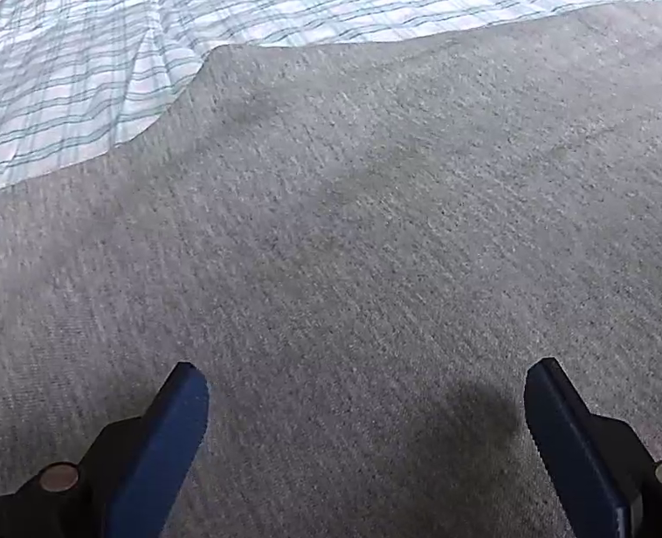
depth of point column 16, row 241
(in centimeters)
=> Its depth is about 19.2 centimetres.
Need to know the nearer one: point column 123, row 127 or point column 604, row 370.
=> That's point column 604, row 370.
Is point column 598, row 514 or is point column 530, row 416 the farther one from the camera?
=> point column 530, row 416
Report the depth value at point column 203, row 527. (in centimeters)
=> Maybe 11.8 centimetres.
Need depth of point column 182, row 432 from the camera. (in centimeters)
=> Depth: 10.1 centimetres.
